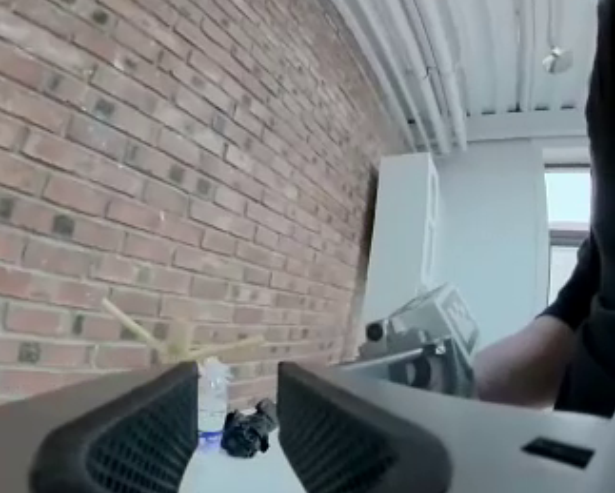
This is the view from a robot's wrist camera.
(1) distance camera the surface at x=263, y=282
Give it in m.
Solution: ~0.876 m
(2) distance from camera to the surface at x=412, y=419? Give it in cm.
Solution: ~7.5 cm
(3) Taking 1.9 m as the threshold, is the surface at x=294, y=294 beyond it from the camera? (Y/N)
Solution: N
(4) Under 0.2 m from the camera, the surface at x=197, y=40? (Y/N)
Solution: N
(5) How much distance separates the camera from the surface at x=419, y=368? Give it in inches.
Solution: ~9.1 in
